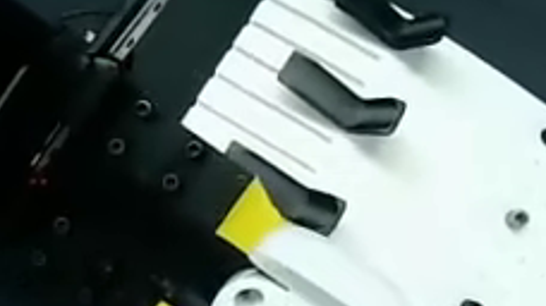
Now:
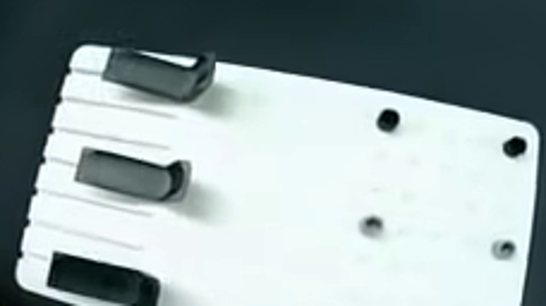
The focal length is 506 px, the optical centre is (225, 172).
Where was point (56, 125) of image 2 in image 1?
[254, 20]
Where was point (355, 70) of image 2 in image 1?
[535, 82]
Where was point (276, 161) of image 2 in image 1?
[456, 133]
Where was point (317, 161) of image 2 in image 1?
[489, 147]
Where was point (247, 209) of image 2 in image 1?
[421, 167]
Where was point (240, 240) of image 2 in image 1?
[406, 193]
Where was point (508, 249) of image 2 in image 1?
out of view
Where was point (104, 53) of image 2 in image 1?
out of view
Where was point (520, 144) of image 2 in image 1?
out of view
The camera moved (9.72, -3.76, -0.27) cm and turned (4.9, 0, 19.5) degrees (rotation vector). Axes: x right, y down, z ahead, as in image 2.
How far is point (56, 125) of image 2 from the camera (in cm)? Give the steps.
In image 1: (254, 20)
Lens distortion: too large to triangulate
Depth ~ 30.6 cm
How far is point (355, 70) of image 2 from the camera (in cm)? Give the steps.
In image 1: (535, 82)
Lens distortion: too large to triangulate
Depth ~ 29.7 cm
